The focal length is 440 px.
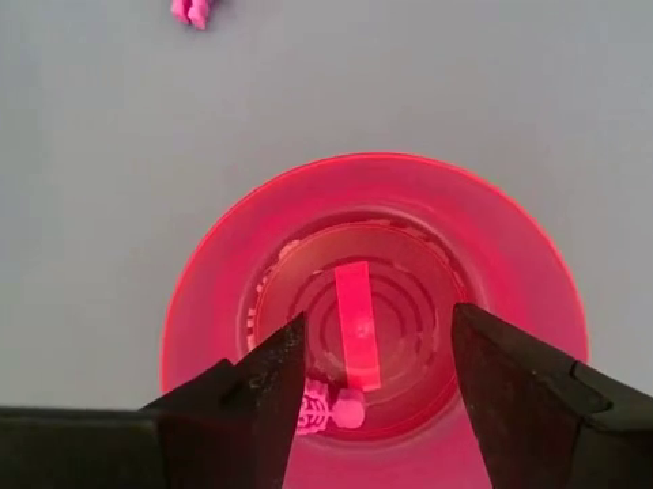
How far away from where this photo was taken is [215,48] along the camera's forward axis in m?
0.158

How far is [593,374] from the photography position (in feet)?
0.226

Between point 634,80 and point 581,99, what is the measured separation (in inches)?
0.84

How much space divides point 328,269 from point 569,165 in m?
0.098

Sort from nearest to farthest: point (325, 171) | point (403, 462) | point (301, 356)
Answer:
point (301, 356) → point (325, 171) → point (403, 462)

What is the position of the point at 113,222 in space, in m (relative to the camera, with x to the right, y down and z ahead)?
(-0.078, -0.008, 0.161)

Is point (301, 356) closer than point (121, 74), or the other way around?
point (301, 356)

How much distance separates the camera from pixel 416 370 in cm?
16.3

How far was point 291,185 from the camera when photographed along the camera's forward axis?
120 mm

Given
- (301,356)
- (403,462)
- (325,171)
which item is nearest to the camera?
(301,356)

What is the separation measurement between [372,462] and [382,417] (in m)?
0.016

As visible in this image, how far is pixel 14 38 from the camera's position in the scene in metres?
0.156

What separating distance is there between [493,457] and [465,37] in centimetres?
14.0

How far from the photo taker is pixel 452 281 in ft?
0.529

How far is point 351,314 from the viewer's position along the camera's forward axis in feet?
0.529

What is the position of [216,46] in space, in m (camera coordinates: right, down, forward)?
(-0.039, -0.071, 0.158)

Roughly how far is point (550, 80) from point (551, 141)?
2.2 cm

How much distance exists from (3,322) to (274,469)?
0.142 meters

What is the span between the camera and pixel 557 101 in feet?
0.531

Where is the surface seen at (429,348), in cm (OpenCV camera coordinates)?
(3.8, 3.9, 16.3)

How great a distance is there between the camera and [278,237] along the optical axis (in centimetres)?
14.9

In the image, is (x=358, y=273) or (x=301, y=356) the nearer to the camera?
(x=301, y=356)
